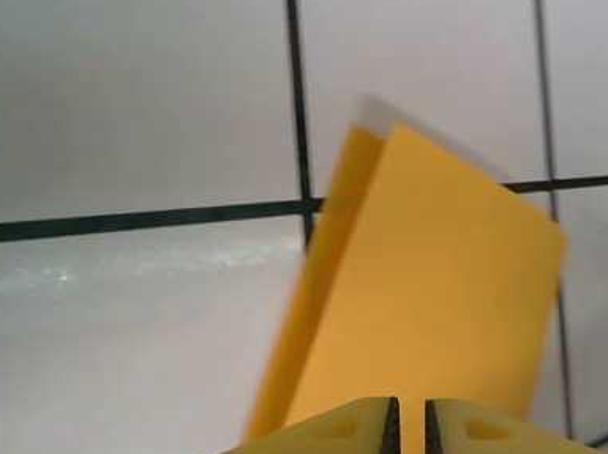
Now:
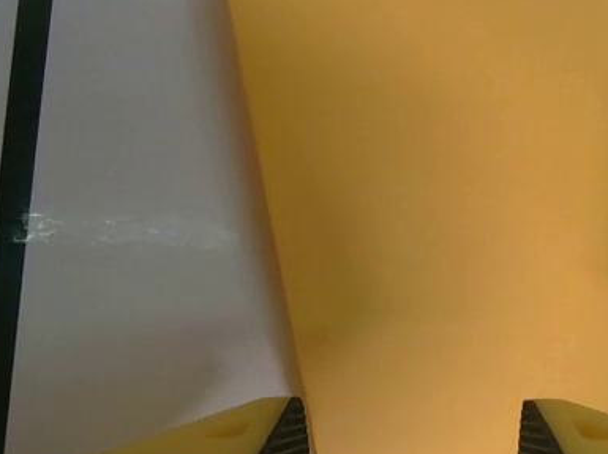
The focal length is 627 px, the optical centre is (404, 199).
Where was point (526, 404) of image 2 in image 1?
on the gripper
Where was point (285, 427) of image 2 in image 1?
on the gripper
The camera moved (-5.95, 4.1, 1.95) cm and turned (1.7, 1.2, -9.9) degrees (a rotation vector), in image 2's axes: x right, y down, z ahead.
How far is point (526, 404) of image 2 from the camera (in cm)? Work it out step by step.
In image 1: it moves with the camera, so can't triangulate
Depth by eye ≈ 8.9 cm
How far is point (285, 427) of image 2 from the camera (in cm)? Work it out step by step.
In image 1: it moves with the camera, so can't triangulate
Depth by eye ≈ 8.2 cm
